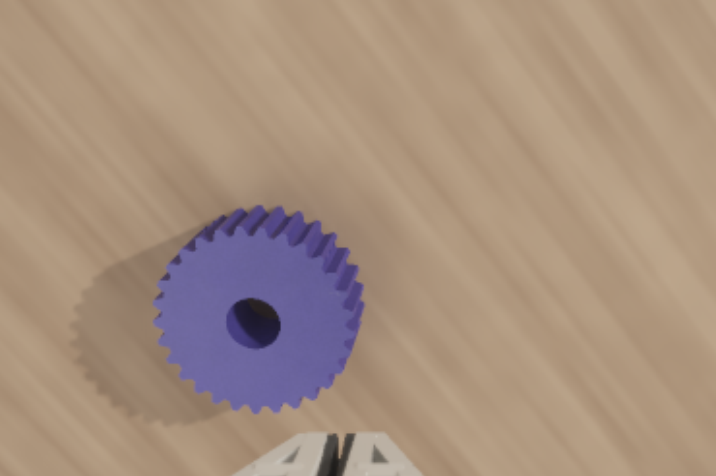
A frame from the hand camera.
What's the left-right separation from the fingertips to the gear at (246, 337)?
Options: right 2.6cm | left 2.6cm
left 2.6cm
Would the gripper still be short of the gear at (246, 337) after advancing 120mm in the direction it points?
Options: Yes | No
No
